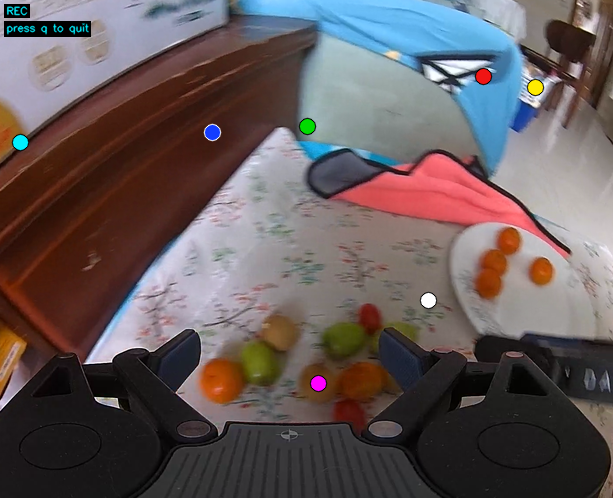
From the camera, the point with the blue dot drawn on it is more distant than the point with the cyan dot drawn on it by 16.6 cm.
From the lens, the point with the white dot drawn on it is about 29.6 cm away.
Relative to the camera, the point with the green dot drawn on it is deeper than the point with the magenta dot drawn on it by 28.7 cm.
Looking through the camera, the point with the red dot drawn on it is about 34.0 cm away.
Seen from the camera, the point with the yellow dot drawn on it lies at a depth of 123.0 cm.
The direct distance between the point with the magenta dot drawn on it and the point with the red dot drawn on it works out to 40.9 cm.
